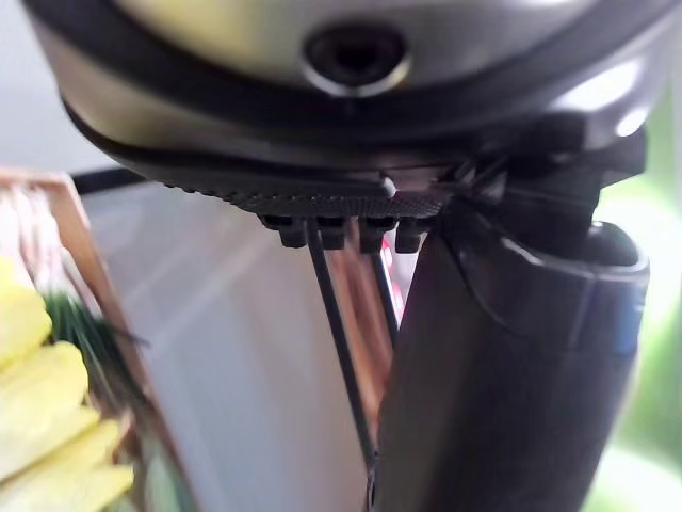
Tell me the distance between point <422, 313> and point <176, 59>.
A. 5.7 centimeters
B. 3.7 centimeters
A
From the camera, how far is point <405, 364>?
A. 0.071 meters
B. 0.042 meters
A
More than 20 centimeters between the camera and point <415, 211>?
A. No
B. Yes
A
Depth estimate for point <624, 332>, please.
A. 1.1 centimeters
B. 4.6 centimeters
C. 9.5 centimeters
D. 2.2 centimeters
B
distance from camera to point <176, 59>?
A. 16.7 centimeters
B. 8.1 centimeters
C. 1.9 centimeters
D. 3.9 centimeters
D
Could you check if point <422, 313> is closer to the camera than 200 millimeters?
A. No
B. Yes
B
